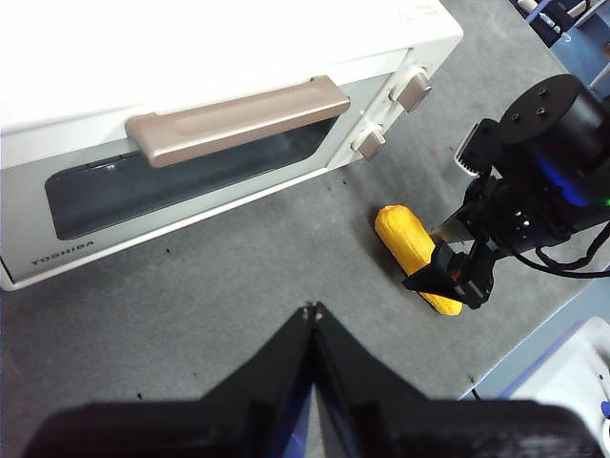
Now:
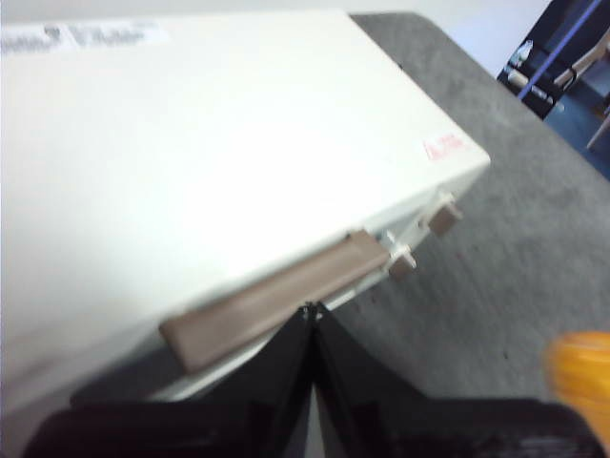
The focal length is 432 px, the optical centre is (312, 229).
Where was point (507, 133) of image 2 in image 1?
[501, 44]
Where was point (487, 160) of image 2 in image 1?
[460, 35]
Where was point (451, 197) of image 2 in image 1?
[422, 71]
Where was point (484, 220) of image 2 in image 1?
[464, 124]
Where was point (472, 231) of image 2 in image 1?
[450, 133]
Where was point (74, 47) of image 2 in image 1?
out of view
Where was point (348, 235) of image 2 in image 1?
[312, 79]
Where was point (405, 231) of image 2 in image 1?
[375, 102]
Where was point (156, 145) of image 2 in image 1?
out of view
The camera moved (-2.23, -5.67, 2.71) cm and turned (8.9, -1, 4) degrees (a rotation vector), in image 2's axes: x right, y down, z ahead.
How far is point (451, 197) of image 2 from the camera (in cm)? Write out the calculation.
In image 1: (422, 71)
Lens distortion: small
Corrected for the turn = (422, 71) rotated by (-8.9, 1, -4) degrees = (416, 136)
Disparity in y = 136 − 197 = -61 px
Pixels from centre = 136 − 229 = -93 px
Depth = (focal length × move down − pixels from centre × move ahead) ÷ disparity = (432 × (-5.67) − (-93) × 2.71) ÷ (-61) = (-2449.44 − (-252.03)) ÷ (-61) = -2197.41 ÷ (-61) = 36.0 cm
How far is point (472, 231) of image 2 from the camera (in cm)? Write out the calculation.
In image 1: (450, 133)
Lens distortion: small
Corrected for the turn = (450, 133) rotated by (-8.9, 1, -4) degrees = (450, 192)
Disparity in y = 192 − 231 = -39 px
Pixels from centre = 192 − 229 = -37 px
Depth = (focal length × move down − pixels from centre × move ahead) ÷ disparity = (432 × (-5.67) − (-37) × 2.71) ÷ (-39) = (-2449.44 − (-100.27)) ÷ (-39) = -2349.17 ÷ (-39) = 60.2 cm
